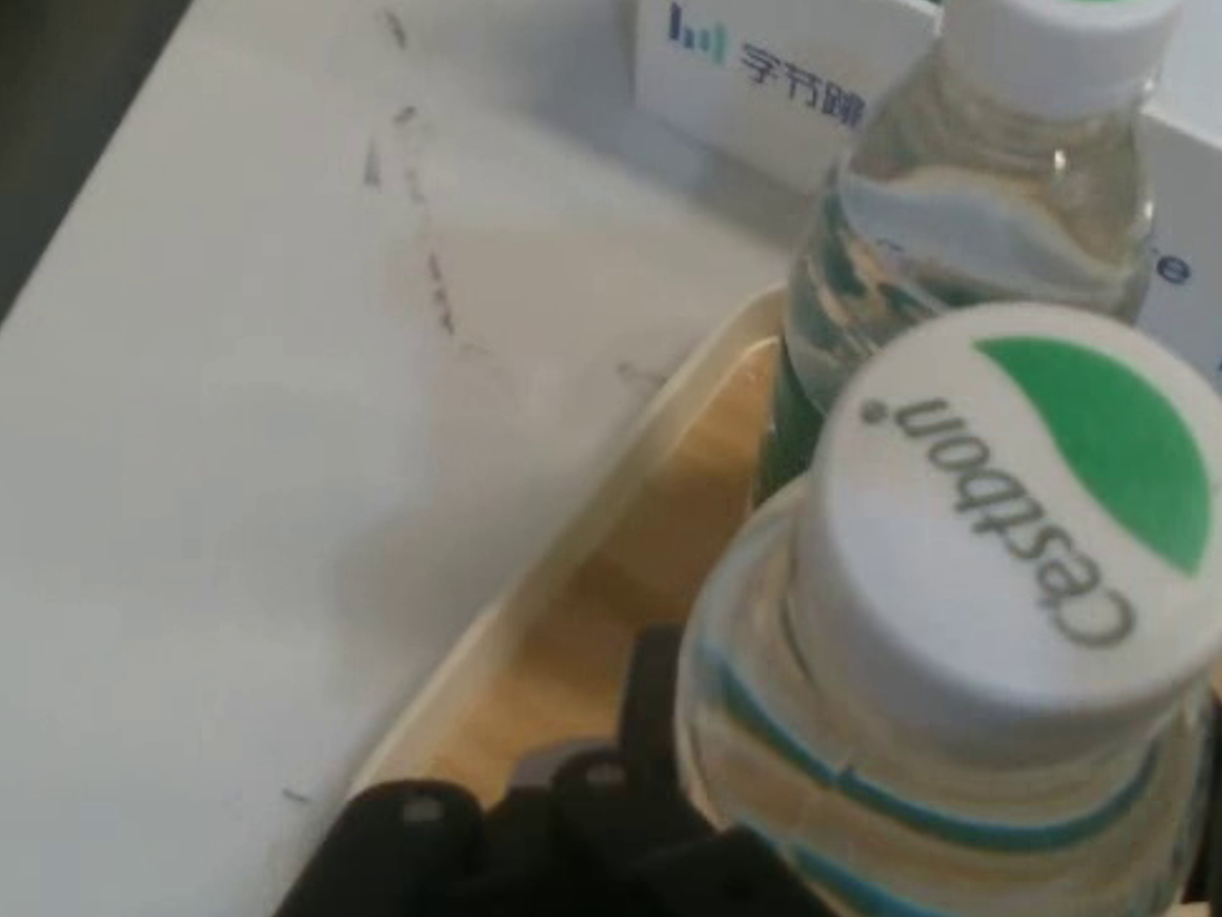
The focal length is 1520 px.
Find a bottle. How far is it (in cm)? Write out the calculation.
Location: (990, 183)
Edges: (831, 174), (1150, 225)
Apparent size = sqrt((1150 - 831)**2 + (225 - 174)**2) = 323 px
True size ~ 5.1 cm
Distance = focal length * true size / apparent size = 1520 * 5.1 / 323 = 24.0 cm
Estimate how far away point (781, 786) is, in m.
0.138
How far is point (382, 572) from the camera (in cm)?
37.4
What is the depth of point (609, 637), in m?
0.361
